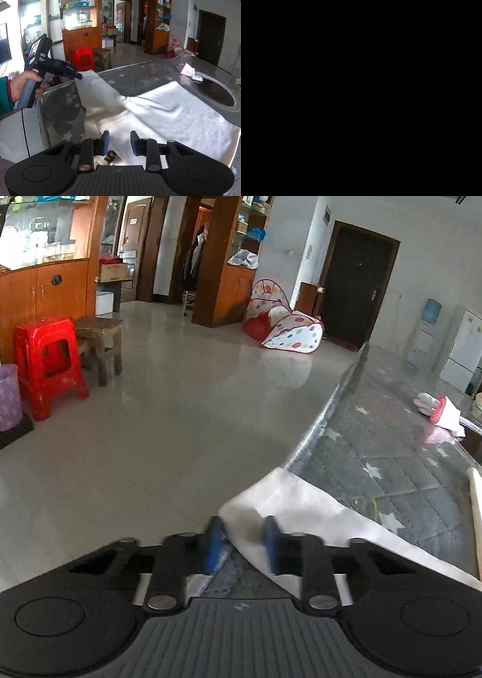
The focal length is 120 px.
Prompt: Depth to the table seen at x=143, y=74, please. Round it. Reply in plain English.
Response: Roughly 43 centimeters.

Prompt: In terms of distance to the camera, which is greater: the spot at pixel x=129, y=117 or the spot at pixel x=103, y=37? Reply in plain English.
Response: The spot at pixel x=103, y=37 is the more distant one.

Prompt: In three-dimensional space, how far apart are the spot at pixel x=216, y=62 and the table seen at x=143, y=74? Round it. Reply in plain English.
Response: Approximately 430 centimeters.

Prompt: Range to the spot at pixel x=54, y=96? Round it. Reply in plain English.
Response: That's 30 centimeters.

